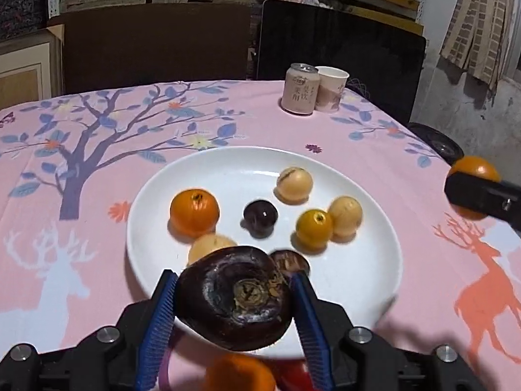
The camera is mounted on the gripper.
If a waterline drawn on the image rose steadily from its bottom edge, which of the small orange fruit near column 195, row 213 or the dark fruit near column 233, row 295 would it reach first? The dark fruit
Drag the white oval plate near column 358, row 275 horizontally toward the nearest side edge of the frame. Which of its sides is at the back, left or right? Left
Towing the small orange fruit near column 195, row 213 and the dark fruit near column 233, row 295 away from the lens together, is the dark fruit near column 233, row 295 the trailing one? Yes
